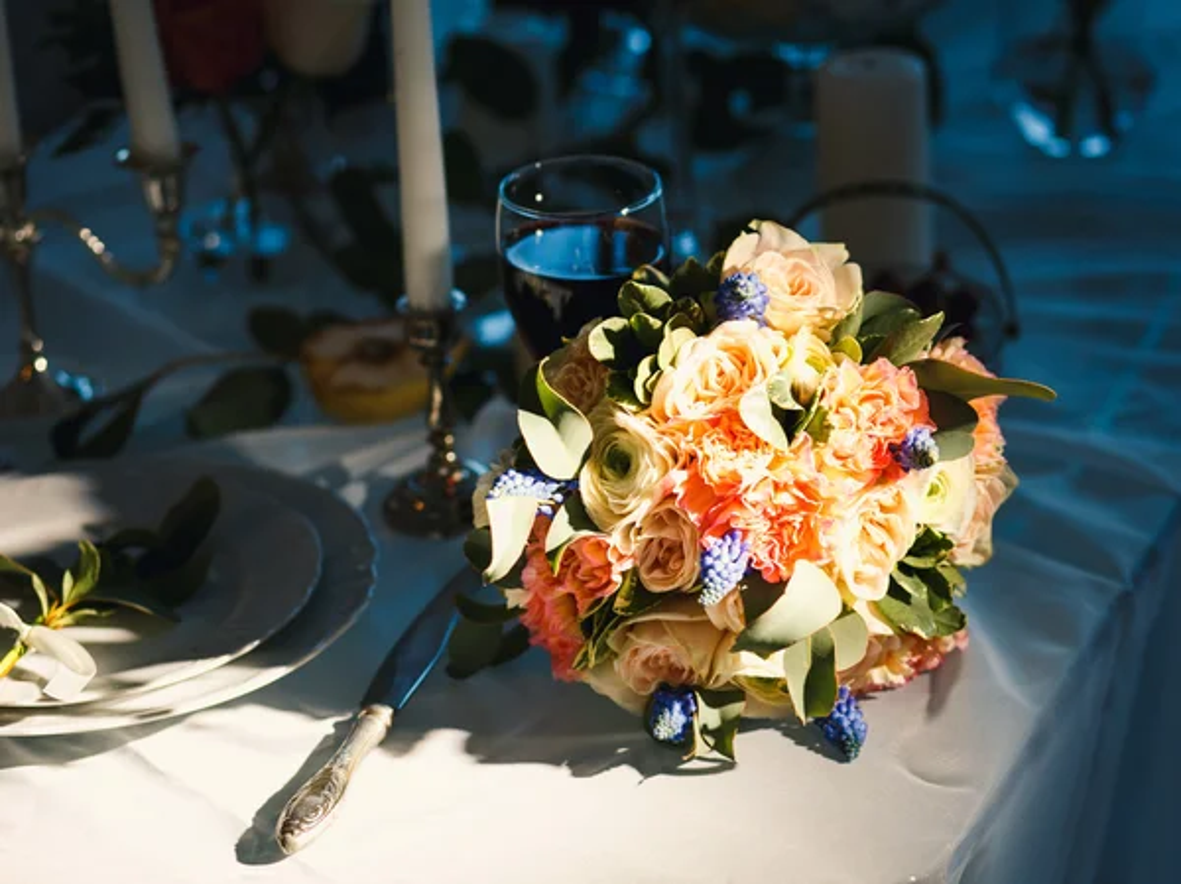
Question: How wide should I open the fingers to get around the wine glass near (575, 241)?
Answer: 86 millimetres.

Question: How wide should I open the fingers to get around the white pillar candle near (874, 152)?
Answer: 65 millimetres.

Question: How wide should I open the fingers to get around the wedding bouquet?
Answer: 251 millimetres.

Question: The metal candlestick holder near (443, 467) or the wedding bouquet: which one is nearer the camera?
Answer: The wedding bouquet.

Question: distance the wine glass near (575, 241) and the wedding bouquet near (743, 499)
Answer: 202 millimetres.

